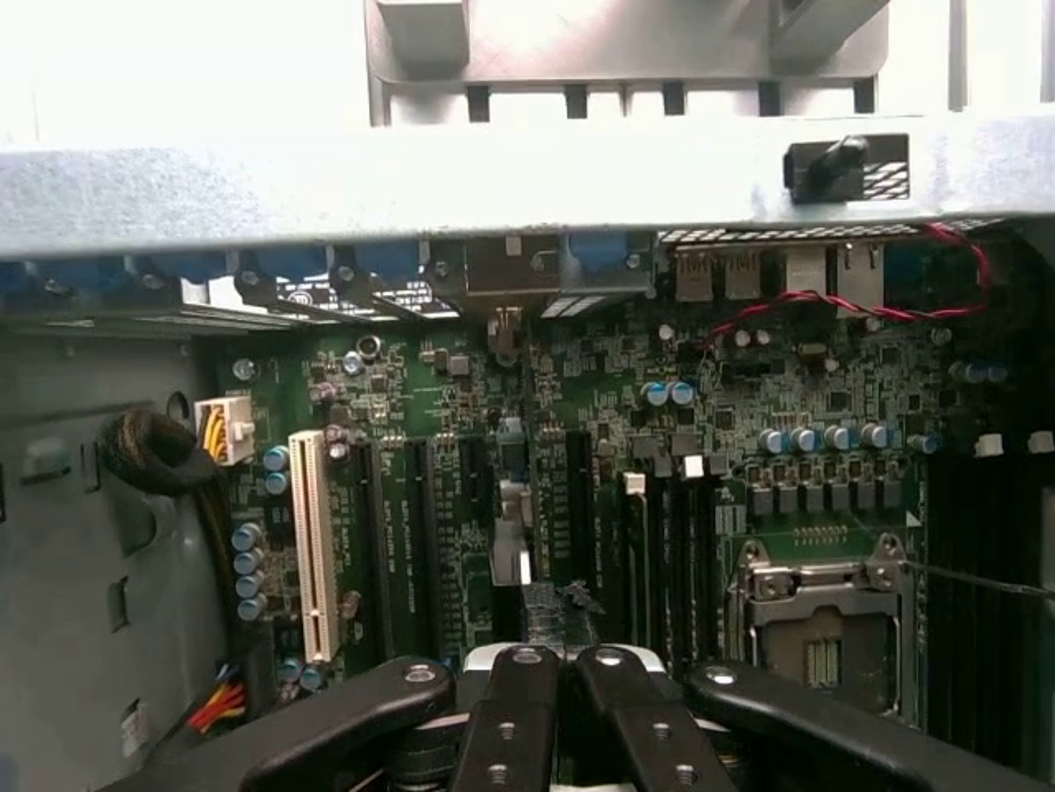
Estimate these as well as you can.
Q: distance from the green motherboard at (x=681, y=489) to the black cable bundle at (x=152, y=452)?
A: approximately 7.1 inches
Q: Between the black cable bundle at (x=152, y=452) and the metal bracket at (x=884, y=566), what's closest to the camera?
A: the black cable bundle
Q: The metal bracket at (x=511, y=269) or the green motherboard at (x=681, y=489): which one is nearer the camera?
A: the metal bracket
